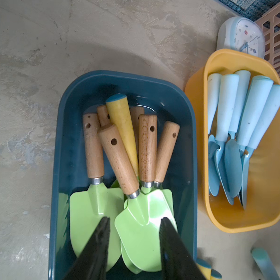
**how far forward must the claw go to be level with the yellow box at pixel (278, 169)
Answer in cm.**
14 cm

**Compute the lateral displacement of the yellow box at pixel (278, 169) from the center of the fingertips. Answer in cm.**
right 23 cm

